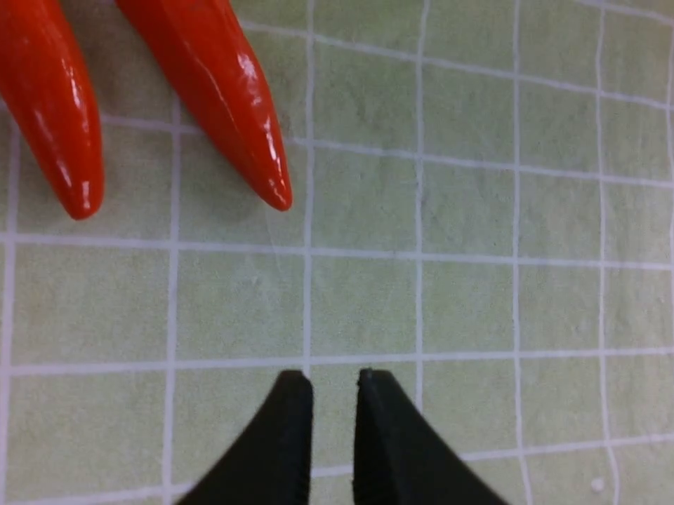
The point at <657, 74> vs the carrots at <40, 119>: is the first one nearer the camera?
no
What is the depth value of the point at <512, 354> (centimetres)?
The camera is 26.6 cm from the point at <512, 354>.
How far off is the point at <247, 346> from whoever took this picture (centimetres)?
Roughly 21.8 cm from the viewpoint.
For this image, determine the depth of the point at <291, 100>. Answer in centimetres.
I'd estimate 23.1 cm.
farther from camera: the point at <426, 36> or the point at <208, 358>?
The point at <426, 36> is the more distant one.
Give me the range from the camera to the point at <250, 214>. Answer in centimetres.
22.1 cm.
